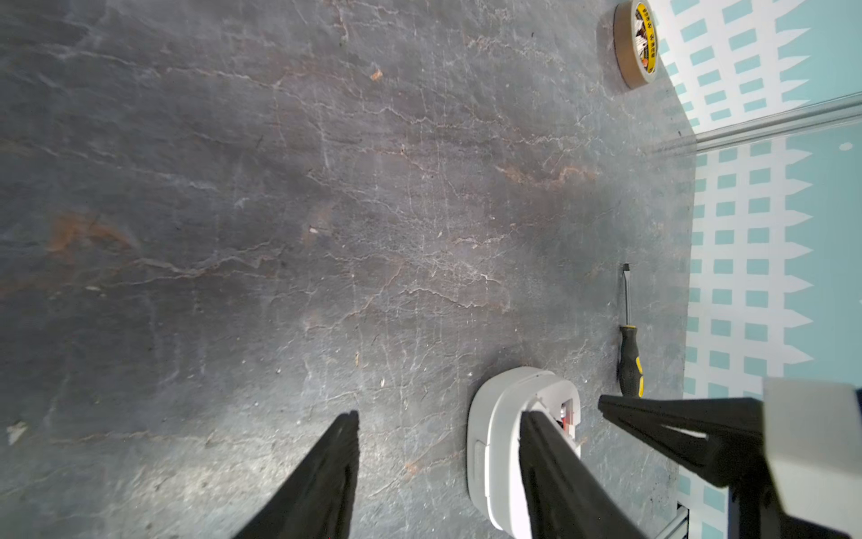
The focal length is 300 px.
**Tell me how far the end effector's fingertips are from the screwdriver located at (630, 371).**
about 14.2 inches

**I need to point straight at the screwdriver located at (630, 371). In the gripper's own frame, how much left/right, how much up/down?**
right: 9.2 inches / down: 7.3 inches

